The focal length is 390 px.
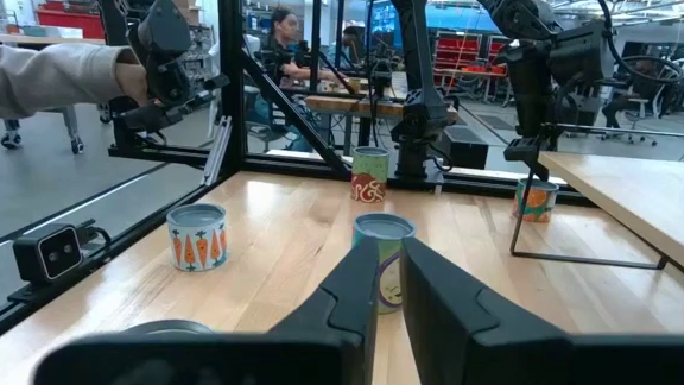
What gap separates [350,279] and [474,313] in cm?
2.5

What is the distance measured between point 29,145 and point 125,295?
4240 mm

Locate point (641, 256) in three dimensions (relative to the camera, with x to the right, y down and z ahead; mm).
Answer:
(426, 90, 526)

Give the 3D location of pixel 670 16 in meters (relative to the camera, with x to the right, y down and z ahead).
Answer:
(3.236, -1.736, 3.641)

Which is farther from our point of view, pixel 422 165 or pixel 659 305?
pixel 422 165

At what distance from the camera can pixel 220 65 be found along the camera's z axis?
73.2 cm

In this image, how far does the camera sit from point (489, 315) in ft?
0.21

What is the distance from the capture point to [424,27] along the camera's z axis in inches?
26.62

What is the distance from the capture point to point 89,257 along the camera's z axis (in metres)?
0.44

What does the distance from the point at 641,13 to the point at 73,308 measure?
5.04 metres

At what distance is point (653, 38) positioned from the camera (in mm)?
3754

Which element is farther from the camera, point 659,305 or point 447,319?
point 659,305

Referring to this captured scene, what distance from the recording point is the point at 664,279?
18.52 inches

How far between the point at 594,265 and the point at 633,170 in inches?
6.06

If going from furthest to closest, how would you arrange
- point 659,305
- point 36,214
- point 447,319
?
point 36,214, point 659,305, point 447,319

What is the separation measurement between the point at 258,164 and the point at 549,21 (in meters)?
0.57

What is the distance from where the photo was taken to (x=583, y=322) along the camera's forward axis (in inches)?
15.08

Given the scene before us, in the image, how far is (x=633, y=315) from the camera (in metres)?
0.40

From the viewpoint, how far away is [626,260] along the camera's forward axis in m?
0.51

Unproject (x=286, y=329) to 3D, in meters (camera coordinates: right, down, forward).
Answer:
(-0.008, 0.021, 0.059)

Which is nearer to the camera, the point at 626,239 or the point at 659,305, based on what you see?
the point at 659,305

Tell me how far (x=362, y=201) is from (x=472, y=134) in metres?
2.49

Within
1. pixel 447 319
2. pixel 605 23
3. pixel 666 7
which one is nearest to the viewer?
pixel 447 319
